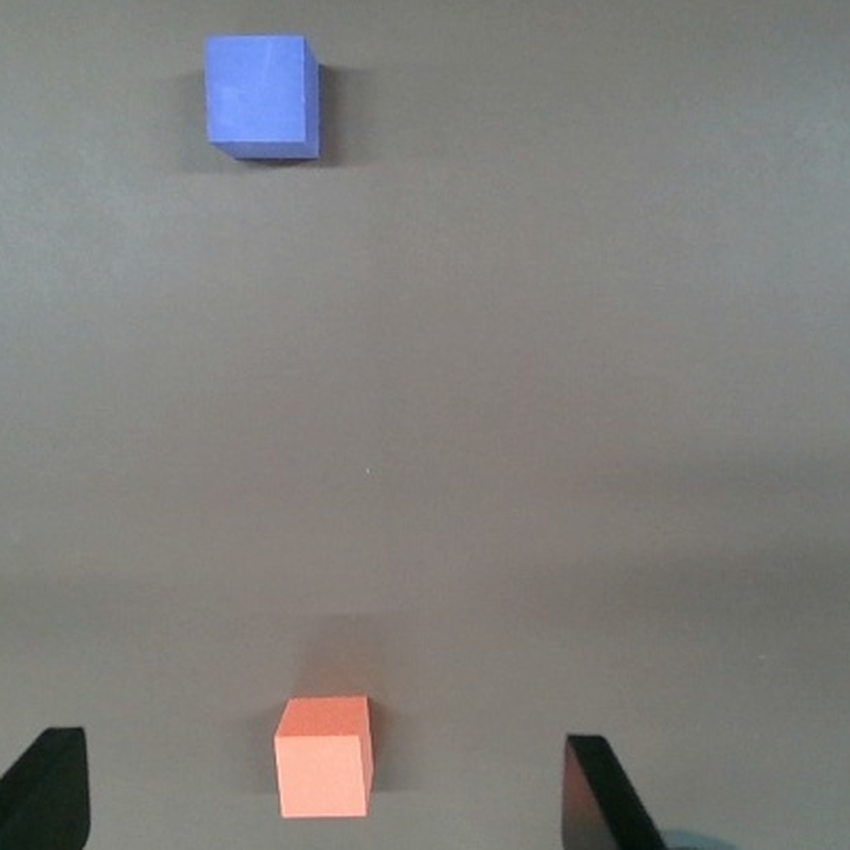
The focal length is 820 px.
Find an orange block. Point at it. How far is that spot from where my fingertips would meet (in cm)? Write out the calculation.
Where the fingertips would meet: at (333, 749), depth ≈ 16.4 cm
Orange block: at (323, 739), depth ≈ 56.9 cm
Forward = object depth - fingertip depth = 56.9 - 16.4 = 40.5 cm
Right of the fingertips ≈ -3.3 cm
Down from the fingertips ≈ 14.1 cm
Total distance = sqrt(forward^2 + right^2 + down^2) = sqrt(40.5^2 + (-3.3)^2 + 14.1^2) = 43.0 cm
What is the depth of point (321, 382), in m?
0.574
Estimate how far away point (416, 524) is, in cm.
59.2
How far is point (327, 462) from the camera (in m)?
0.586
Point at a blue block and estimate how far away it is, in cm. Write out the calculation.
Position in the image: (262, 79)
Opposite edges: (207, 98), (317, 98)
Apparent span = 317 - 207 = 110 px
Actual span ≈ 6.6 cm
Depth = focal length * actual span / apparent span = 820 * 6.6 / 110 = 49.2 cm
